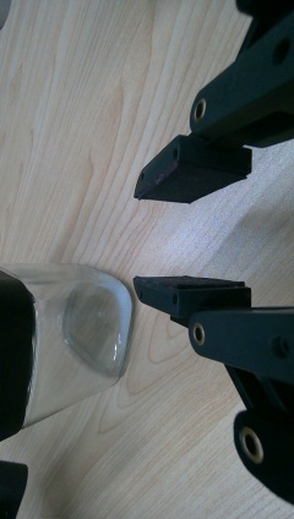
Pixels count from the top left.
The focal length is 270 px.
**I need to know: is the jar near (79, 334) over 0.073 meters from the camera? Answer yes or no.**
yes

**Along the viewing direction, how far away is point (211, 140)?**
0.073 meters from the camera.

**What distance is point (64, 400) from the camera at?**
Around 0.132 meters.

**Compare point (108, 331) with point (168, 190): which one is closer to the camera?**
Point (168, 190), it seems.

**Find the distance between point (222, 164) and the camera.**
Depth: 0.078 meters.

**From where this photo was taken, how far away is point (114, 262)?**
I'd estimate 0.175 meters.

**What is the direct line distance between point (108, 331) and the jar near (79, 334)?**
It comes to 0.022 meters.

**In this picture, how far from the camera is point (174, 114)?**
It's 0.147 meters away.

